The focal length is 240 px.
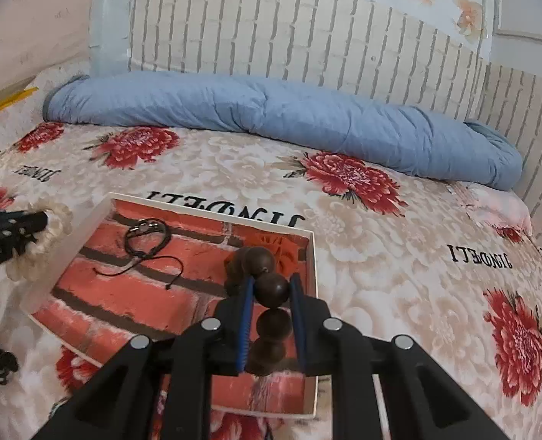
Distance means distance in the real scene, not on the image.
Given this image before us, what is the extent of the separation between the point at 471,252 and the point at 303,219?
1.319ft

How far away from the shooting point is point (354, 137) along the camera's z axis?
60.4cm

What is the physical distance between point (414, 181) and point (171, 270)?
26.86 inches

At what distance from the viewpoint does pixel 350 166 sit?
23.54 inches

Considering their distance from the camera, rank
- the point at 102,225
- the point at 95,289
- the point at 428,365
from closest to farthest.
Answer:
the point at 428,365
the point at 95,289
the point at 102,225

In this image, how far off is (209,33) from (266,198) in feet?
3.000

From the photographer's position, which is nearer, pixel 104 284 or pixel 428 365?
pixel 428 365

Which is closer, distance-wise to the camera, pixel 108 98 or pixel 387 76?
pixel 108 98

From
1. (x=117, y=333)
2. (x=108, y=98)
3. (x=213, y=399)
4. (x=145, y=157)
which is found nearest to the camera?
(x=213, y=399)

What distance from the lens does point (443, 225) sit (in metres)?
0.447

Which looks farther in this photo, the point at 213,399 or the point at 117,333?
the point at 117,333

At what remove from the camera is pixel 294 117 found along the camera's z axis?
0.610 meters

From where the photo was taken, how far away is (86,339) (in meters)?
0.172

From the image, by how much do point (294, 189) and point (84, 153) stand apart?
56.7 centimetres

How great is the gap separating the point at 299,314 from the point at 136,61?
1.346 meters

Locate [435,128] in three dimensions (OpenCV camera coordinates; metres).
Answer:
(0.534, -0.296, 0.586)

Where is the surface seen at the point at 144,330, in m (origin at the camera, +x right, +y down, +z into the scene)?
(-0.134, 0.117, 0.205)

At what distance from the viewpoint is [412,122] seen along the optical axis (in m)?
0.618

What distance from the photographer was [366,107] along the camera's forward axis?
2.137ft

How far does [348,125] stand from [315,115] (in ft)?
0.326

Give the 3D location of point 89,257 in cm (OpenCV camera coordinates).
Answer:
(-25.1, 5.3, 25.4)

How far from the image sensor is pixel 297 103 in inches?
24.79

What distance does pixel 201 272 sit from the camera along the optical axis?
280 millimetres
